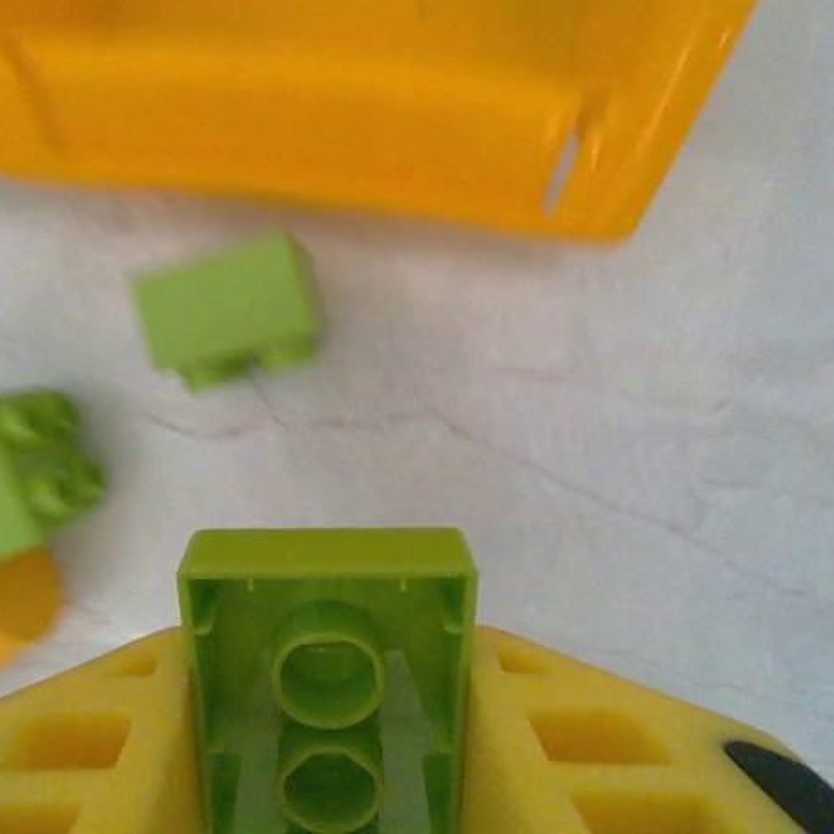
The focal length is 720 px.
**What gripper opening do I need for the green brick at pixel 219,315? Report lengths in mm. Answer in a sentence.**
The width across the green brick at pixel 219,315 works out to 32 millimetres.

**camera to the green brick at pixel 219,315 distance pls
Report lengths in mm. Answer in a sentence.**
The scene depth at the green brick at pixel 219,315 is 131 millimetres.

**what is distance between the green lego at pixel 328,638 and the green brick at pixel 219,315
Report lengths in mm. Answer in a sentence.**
Going straight from the green lego at pixel 328,638 to the green brick at pixel 219,315 covers 71 millimetres.

